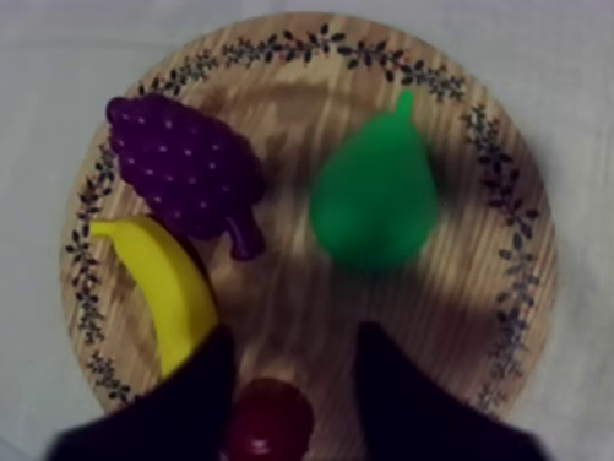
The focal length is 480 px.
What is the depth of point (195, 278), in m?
0.261
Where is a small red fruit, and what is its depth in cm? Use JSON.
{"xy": [271, 417], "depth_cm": 22.8}
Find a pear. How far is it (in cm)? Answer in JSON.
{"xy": [373, 199], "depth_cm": 20.8}
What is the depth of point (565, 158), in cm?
24.8
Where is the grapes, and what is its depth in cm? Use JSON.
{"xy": [183, 166], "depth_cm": 23.6}
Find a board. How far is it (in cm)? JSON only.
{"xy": [507, 307], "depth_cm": 23.6}
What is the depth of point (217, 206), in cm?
24.0
